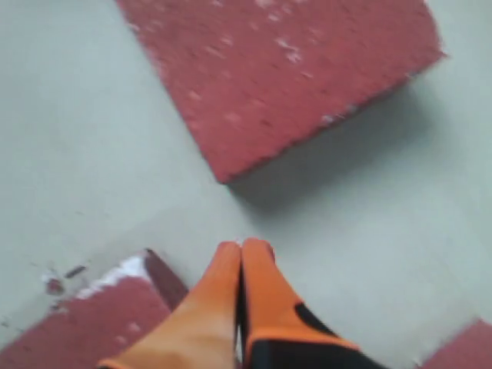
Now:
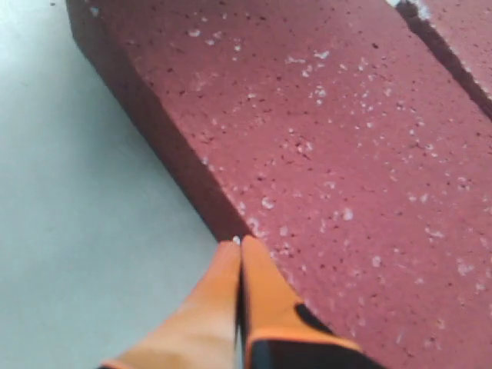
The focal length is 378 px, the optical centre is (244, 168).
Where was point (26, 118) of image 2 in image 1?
out of view
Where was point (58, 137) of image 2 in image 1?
out of view
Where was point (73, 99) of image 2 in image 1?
out of view
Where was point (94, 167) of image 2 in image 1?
out of view
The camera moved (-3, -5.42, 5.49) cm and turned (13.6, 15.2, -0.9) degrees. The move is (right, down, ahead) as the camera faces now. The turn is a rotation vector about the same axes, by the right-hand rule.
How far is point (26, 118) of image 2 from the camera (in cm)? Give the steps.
In image 1: out of view, so can't triangulate
Depth ≈ 16.7 cm
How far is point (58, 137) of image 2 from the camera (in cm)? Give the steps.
In image 1: out of view, so can't triangulate
Depth ≈ 16.8 cm
